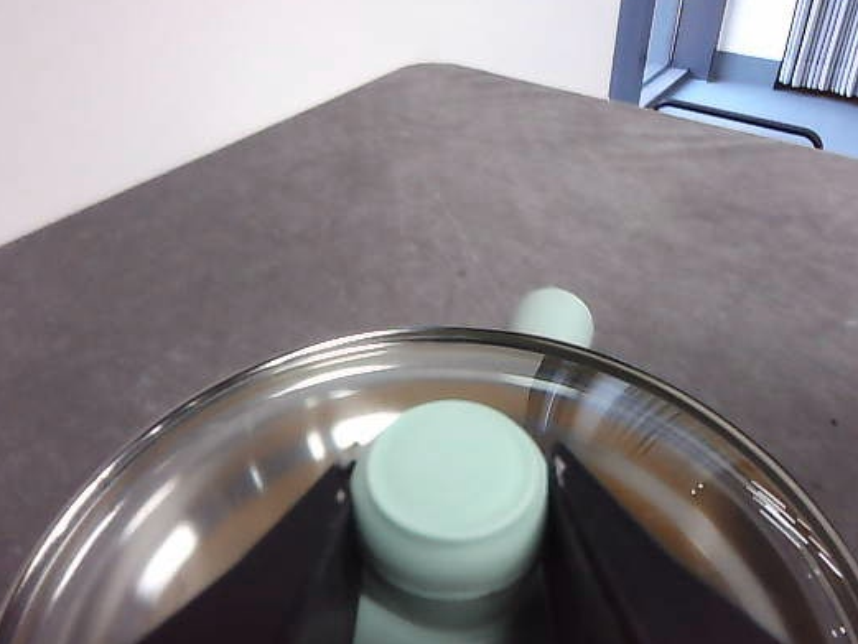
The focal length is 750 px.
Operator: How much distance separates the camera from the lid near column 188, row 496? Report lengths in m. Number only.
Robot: 0.163
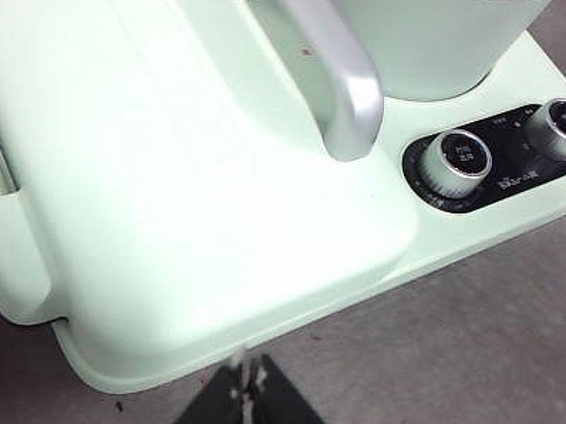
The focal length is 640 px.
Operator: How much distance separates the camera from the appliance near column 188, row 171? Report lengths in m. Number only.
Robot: 0.280
